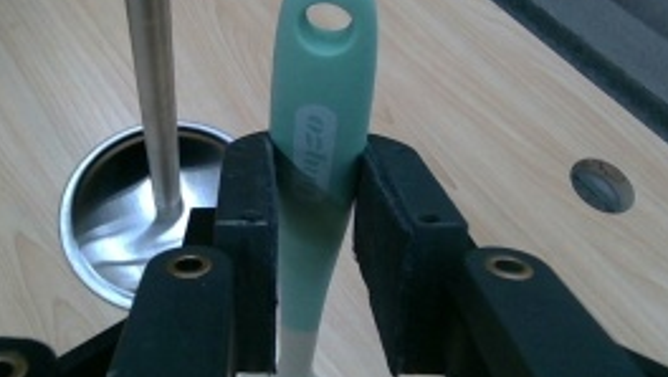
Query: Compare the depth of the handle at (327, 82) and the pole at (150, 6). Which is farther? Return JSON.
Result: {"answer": "pole"}
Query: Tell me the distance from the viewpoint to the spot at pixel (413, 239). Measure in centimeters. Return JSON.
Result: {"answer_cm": 7.7}
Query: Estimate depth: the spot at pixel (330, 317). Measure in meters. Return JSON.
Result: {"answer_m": 0.361}
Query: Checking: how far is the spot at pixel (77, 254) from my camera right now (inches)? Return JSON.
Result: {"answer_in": 13.4}
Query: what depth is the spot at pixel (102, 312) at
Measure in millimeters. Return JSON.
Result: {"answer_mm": 332}
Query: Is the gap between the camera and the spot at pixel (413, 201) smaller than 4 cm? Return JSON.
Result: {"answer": false}
